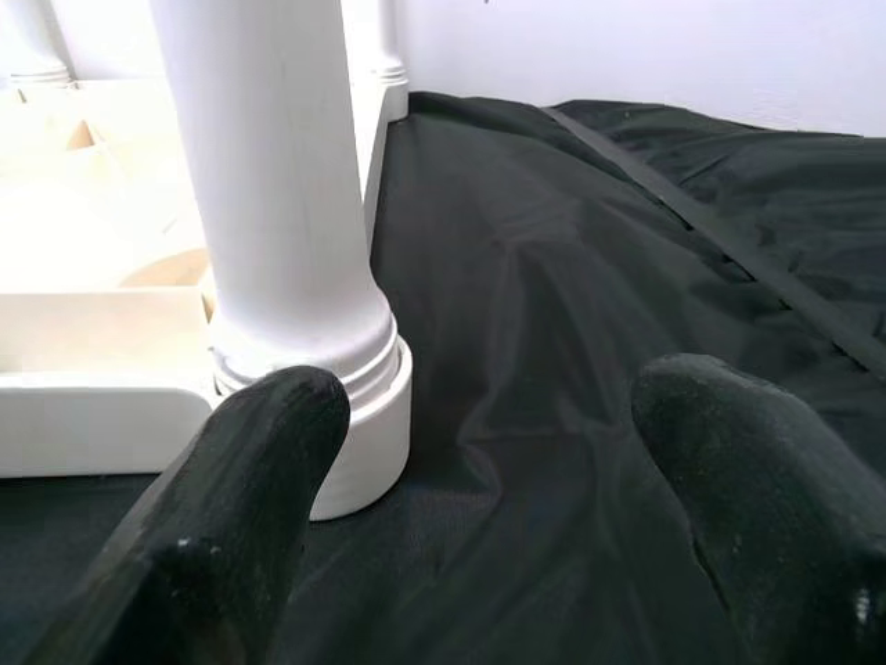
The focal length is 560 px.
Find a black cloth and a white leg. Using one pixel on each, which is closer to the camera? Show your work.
Black cloth: at (530, 539), depth ≈ 14.3 cm
White leg: at (256, 69), depth ≈ 11.1 cm
Depths: 11.1 < 14.3
Closer to the camera: white leg
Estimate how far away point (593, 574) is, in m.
0.135
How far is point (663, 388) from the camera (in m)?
0.092
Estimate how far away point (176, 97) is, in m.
0.116
